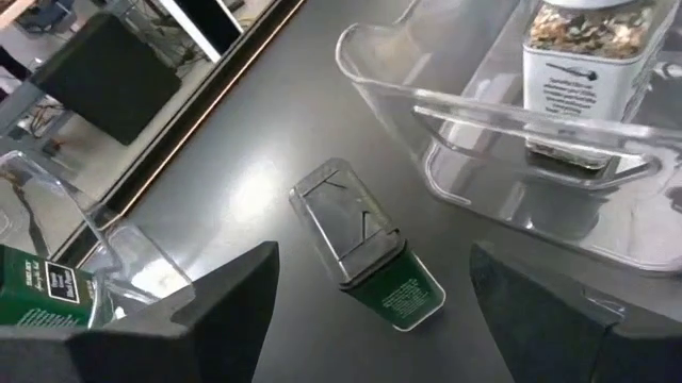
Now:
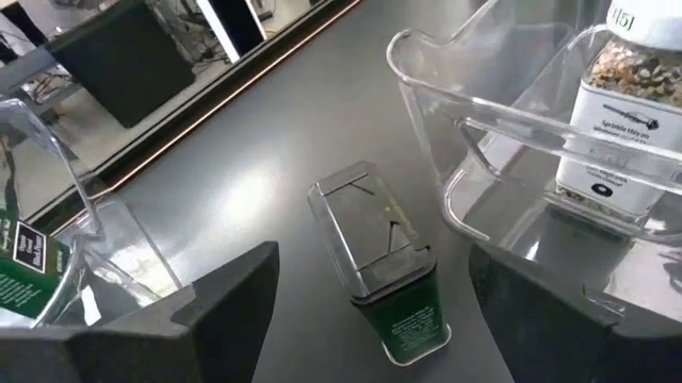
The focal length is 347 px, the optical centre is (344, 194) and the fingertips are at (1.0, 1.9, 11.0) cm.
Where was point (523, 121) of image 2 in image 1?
[470, 108]
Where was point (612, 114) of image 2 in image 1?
[556, 71]
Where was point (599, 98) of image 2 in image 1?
[541, 58]
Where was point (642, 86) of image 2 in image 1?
[575, 43]
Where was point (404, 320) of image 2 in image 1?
[392, 294]
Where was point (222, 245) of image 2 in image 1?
[232, 248]
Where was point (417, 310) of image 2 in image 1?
[401, 283]
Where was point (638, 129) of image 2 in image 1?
[581, 81]
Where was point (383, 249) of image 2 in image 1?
[359, 237]
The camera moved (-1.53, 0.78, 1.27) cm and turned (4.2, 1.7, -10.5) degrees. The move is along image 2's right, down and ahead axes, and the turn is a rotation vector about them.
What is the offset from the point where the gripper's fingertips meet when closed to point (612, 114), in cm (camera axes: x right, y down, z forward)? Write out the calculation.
Same point in image 1: (556, 71)
Lens distortion: small
Without the rotation = (556, 71) rotated by (-4.2, -1.7, 10.5) degrees = (554, 139)
Shift in x = 554 - 612 = -58 px
Pixels from centre = 554 - 344 = 210 px
Depth = (focal length * move right - pixels from centre * move ahead) / shift = (347 * (-1.53) - 210 * 1.27) / (-58) = (-530.91 - 266.7) / (-58) = -797.61 / (-58) = 13.8 cm
Right of the camera = (x - centre x) * depth / focal length = (612 - 344) * 13.8 / 347 = 10.7 cm
Down from the camera = (y - centre y) * depth / focal length = (114 - 194) * 13.8 / 347 = -3.2 cm
Offset = (right, down, depth) - fingertips = (10.7, -3.2, 13.8) - (1.0, 1.9, 11.0) = (9.7, -5.1, 2.8) cm
Would closing now pinch that exact spot? no
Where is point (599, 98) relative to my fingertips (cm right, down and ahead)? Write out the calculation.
Same point in image 1: (541, 58)
Lens distortion: small
Without the rotation = (541, 58) rotated by (-4.2, -1.7, 10.5) degrees = (542, 124)
Shift in x = 542 - 599 = -57 px
Pixels from centre = 542 - 344 = 198 px
Depth = (focal length * move right - pixels from centre * move ahead) / shift = (347 * (-1.53) - 198 * 1.27) / (-57) = (-530.91 - 251.46) / (-57) = -782.37 / (-57) = 13.7 cm
Right of the camera: about 10.2 cm
Down from the camera: about -3.9 cm
Offset = (right, down, depth) - fingertips = (10.2, -3.9, 13.7) - (1.0, 1.9, 11.0) = (9.2, -5.8, 2.7) cm
Would closing now pinch that exact spot? no
